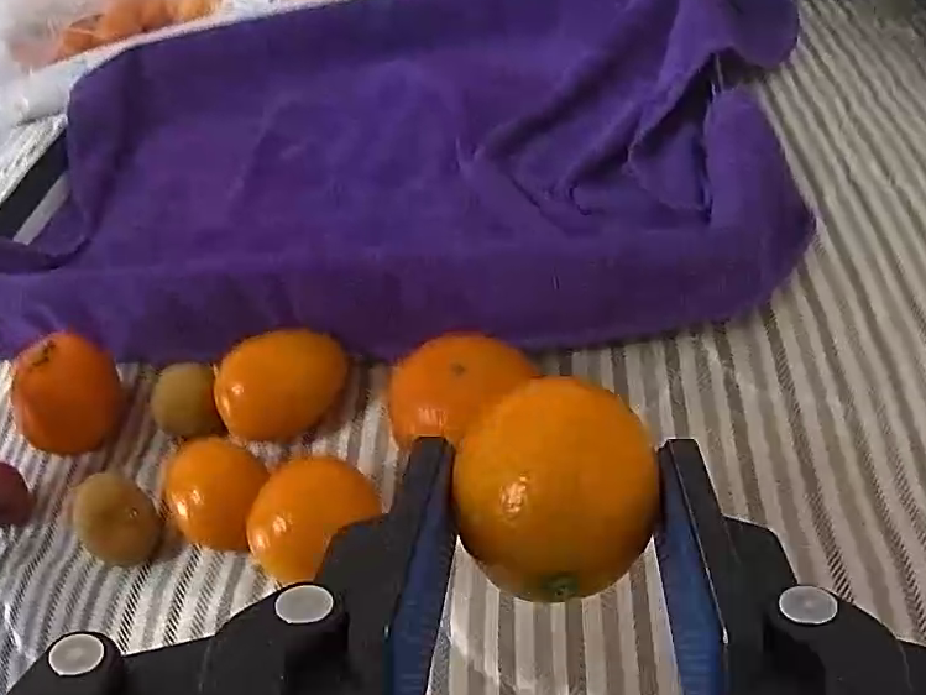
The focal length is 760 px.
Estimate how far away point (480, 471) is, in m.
0.103
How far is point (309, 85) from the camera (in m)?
0.377
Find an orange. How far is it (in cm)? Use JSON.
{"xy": [556, 465], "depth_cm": 10.1}
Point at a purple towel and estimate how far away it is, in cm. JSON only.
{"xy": [529, 158], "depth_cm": 29.3}
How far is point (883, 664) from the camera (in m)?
0.065
